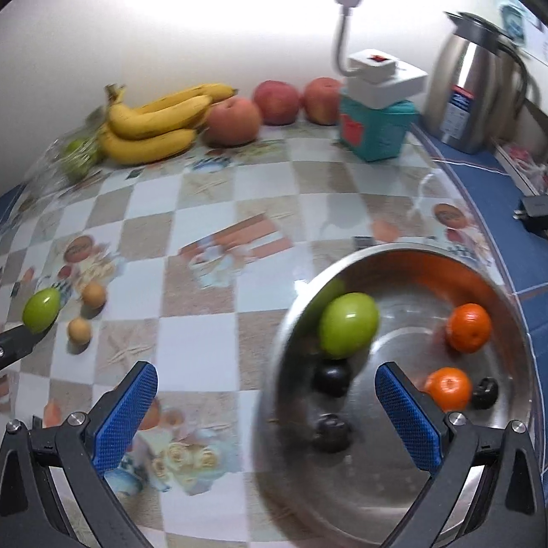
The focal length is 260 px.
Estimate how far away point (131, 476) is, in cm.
14.5
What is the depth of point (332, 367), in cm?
16.0
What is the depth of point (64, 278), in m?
0.236
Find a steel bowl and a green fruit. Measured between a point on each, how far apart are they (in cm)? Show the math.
Steel bowl: pixel (353, 495), depth ≈ 13.2 cm
Green fruit: pixel (348, 324), depth ≈ 15.7 cm
Difference across the image ≈ 12.3 cm
Depth difference = 15.7 - 13.2 = 2.5 cm
Straight-line distance = sqrt(difference across the image^2 + depth difference^2) = sqrt(12.3^2 + 2.5^2) = 12.6 cm
